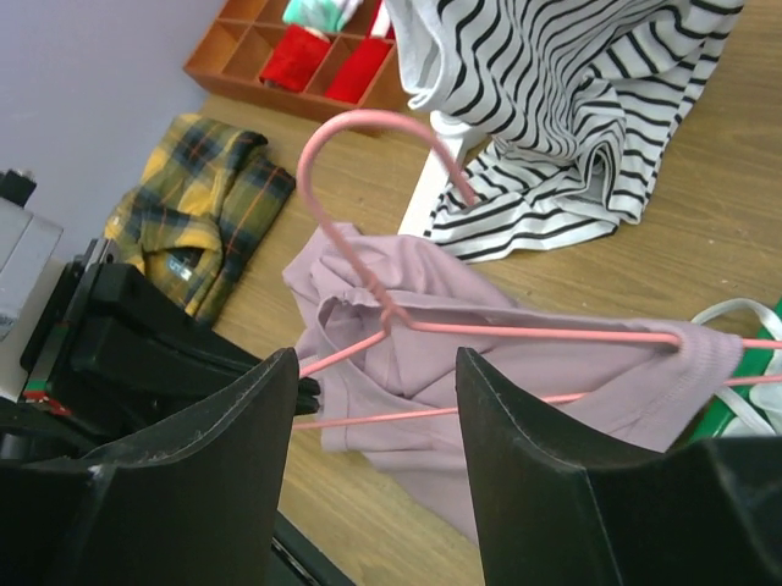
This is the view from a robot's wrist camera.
Input: Is the part of the pink fabric at <648, 391> lost if only the right half of the frame is kept?
Output: No
Input: For the green tray at <717, 415> to come early in a sideways sweep across the picture, which side should the sweep start on, right or left?
Output: Right
